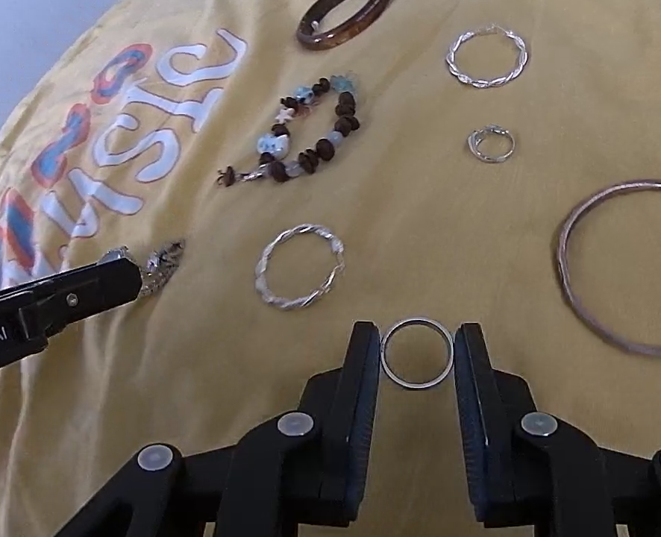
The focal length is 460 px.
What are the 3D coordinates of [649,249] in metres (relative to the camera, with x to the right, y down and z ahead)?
(0.105, -0.004, 0.127)

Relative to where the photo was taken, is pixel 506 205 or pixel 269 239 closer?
pixel 506 205

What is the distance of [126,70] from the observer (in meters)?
0.387

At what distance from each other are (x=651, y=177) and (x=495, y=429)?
0.121m

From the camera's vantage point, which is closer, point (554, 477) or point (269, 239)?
point (554, 477)

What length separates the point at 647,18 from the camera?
0.546 feet

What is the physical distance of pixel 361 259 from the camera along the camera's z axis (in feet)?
0.582

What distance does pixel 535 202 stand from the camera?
0.155m

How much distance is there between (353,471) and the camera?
0.076 metres

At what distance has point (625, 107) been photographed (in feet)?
0.504

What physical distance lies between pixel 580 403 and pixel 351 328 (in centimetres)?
8.2

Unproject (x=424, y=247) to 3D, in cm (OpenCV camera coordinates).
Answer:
(3.5, -0.8, 16.8)

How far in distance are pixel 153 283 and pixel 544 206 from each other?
0.181 m

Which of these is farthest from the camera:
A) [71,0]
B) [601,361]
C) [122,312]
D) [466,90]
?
[71,0]

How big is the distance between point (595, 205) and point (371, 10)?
19.5 centimetres

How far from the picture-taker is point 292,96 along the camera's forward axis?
256mm

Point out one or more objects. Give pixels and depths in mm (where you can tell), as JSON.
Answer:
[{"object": "yellow bedspread", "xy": [630, 9], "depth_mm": 173}, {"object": "small ring", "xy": [415, 352]}]

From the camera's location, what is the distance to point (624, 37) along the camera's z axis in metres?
0.168
